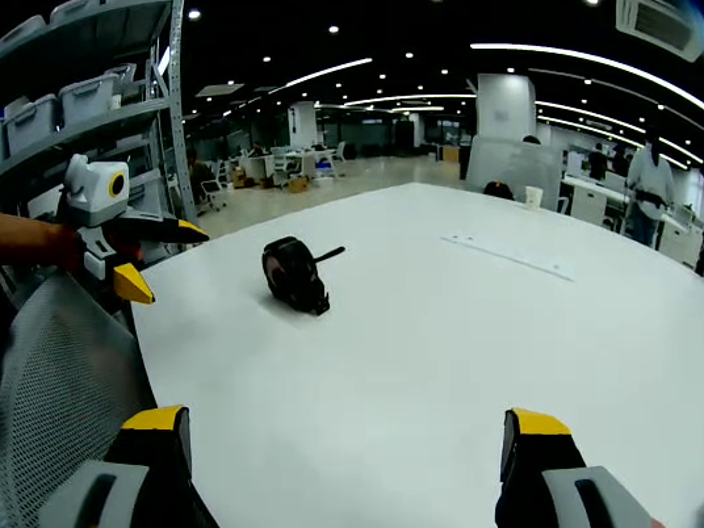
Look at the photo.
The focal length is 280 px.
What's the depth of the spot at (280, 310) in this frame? about 361 mm
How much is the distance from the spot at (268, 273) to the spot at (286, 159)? about 4560 mm
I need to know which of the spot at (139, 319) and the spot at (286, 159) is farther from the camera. the spot at (286, 159)
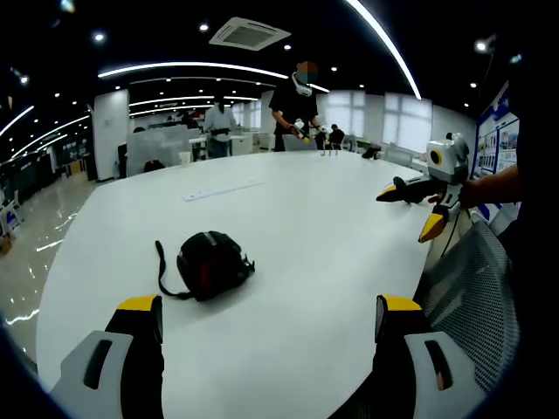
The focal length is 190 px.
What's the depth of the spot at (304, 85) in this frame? about 1383 mm
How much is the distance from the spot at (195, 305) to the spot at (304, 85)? about 1784 mm
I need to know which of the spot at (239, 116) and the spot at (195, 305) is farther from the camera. the spot at (239, 116)
